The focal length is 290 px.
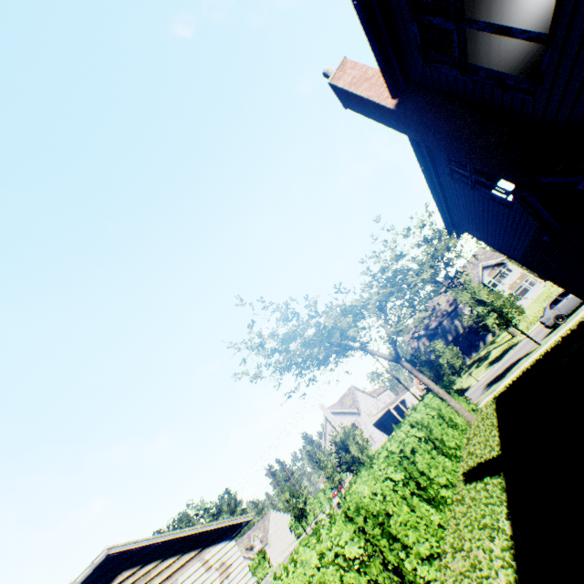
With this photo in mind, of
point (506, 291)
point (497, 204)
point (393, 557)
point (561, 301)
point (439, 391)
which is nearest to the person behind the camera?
point (393, 557)

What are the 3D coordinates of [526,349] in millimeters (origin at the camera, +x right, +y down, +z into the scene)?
(20903, 5093, 26078)

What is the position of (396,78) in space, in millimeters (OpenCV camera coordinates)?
(2007, -4093, 5609)

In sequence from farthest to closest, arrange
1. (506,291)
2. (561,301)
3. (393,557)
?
(506,291)
(561,301)
(393,557)

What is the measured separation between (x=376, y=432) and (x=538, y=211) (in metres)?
53.8

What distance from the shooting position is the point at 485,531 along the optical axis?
634 centimetres

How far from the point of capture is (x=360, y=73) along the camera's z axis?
6.52 metres

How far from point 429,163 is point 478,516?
31.5ft

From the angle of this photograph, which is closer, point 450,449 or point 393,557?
point 393,557

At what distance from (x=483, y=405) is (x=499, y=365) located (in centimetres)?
1203

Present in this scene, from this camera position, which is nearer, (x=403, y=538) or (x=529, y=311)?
(x=403, y=538)

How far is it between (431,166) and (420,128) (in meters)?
3.36

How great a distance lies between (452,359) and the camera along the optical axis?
3362 cm

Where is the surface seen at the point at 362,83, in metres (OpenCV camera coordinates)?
(1.57, -4.62, 6.47)

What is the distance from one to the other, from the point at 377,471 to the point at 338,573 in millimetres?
3958

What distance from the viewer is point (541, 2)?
7039 millimetres

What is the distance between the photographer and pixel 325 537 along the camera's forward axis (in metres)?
6.07

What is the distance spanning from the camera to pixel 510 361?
27172 millimetres

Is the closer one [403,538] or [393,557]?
[393,557]

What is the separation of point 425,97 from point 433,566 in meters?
10.0

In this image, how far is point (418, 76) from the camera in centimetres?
561

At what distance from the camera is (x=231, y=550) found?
44.3 ft

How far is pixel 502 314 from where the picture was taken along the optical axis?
23.1m
